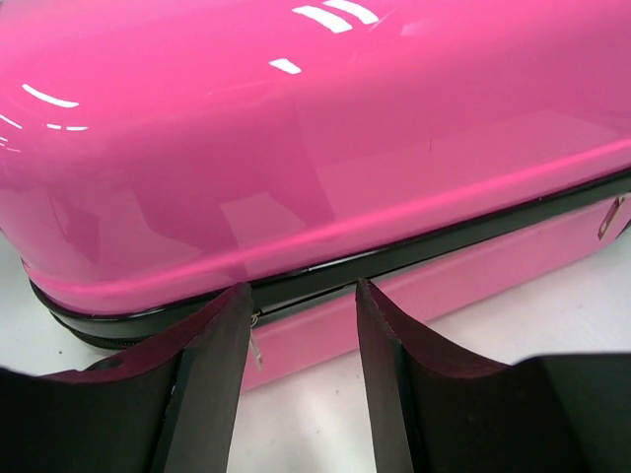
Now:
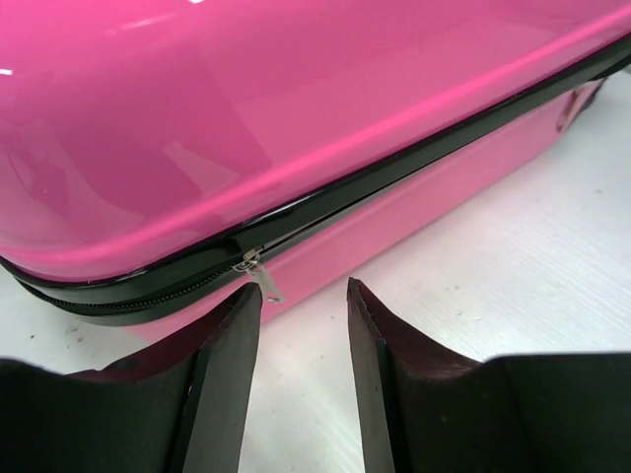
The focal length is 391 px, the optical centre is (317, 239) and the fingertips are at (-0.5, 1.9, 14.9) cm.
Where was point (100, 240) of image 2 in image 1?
[119, 278]
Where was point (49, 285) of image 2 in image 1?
[66, 313]
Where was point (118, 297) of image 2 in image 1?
[129, 333]
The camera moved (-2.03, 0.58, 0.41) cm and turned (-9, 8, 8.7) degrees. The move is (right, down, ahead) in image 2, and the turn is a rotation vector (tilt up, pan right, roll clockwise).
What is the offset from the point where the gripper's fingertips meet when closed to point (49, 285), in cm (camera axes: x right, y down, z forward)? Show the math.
Match in image 1: (66, 313)
Lens distortion: small
Corrected for the turn = (66, 313) rotated by (9, -8, -8.7) degrees = (0, 299)
Parallax in x = 0 − 49 = -49 px
Pixels from centre = 0 − 317 = -317 px
Depth = (focal length × move right − pixels from centre × move ahead) ÷ parallax = (391 × (-2.03) − (-317) × 0.41) ÷ (-49) = (-793.73 − (-129.97)) ÷ (-49) = -663.76 ÷ (-49) = 13.5 cm
Right of the camera = (x − centre x) × depth ÷ focal length = (49 − 317) × 13.5 ÷ 391 = -9.3 cm
Down from the camera = (y − centre y) × depth ÷ focal length = (285 − 239) × 13.5 ÷ 391 = 1.6 cm
From the fingertips = (right, down, depth) − fingertips = (-9.3, 1.6, 13.5) − (-0.5, 1.9, 14.9) = (-8.8, -0.3, -1.4) cm
Between the fingers? no
